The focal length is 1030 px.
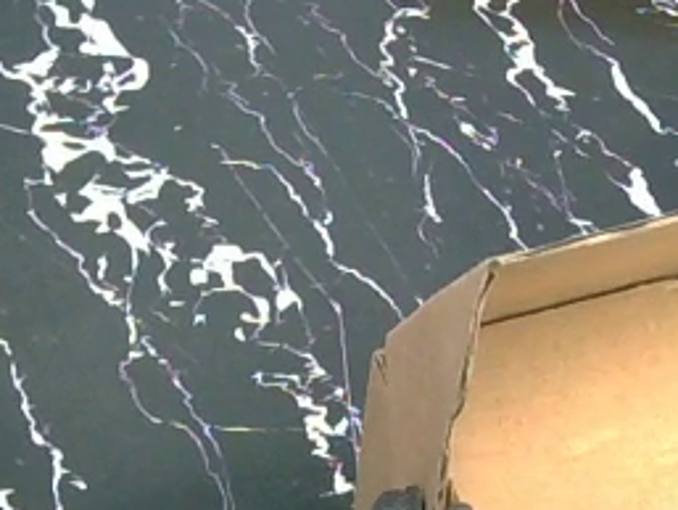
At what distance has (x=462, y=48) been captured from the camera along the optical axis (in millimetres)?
512

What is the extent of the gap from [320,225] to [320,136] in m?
0.05

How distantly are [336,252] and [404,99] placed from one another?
9.9 centimetres

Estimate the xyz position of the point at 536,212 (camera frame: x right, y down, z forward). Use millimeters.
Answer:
(86, -18, 447)

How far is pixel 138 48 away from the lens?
0.48 metres

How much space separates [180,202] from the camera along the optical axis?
427mm

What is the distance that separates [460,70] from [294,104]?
0.09m

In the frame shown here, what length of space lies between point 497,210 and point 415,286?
5.9 cm

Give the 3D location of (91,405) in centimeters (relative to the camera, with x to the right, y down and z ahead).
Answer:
(-8.5, 5.2, 36.1)

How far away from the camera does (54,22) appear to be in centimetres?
48.5

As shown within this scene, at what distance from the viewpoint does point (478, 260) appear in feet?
1.40

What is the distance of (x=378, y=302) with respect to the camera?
40.6cm

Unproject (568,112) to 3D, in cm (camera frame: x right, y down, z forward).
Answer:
(10.9, -6.7, 49.2)

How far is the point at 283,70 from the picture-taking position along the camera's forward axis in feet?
1.59

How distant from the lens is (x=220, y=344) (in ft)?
1.26

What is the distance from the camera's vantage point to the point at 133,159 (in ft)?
1.44

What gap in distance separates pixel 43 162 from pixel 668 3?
0.34 metres
